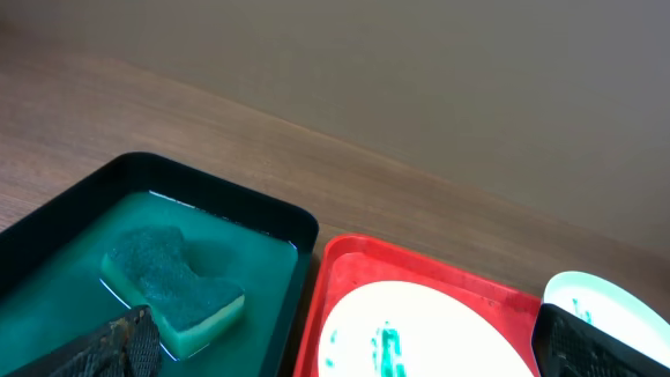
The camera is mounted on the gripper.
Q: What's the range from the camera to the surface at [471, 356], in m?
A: Around 0.318 m.
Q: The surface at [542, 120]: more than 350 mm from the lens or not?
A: Yes.
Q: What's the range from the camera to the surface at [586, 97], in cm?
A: Around 55.3 cm.
